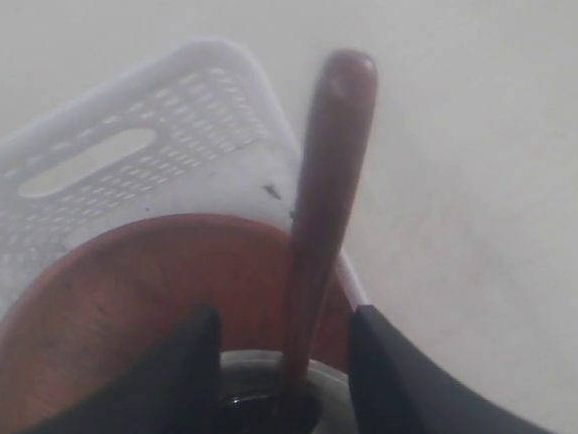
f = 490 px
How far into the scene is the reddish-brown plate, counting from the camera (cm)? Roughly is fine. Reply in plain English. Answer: In camera coordinates, the reddish-brown plate has a depth of 18 cm.
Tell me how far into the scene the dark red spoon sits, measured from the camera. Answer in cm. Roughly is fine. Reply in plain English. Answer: The distance between the lens and the dark red spoon is 22 cm.
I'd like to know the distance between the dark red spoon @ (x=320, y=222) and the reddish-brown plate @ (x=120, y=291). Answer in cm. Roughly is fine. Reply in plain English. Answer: As the crow flies, the dark red spoon to the reddish-brown plate is 9 cm.
